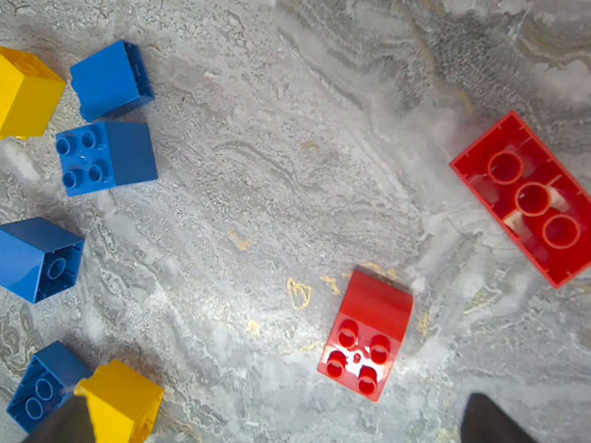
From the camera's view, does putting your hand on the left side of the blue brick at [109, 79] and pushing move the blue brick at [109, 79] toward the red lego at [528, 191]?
Yes.
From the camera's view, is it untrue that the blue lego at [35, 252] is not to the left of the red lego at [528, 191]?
Yes.
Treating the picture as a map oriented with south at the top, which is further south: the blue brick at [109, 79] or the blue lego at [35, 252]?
The blue brick.
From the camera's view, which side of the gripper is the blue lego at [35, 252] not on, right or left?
Right.
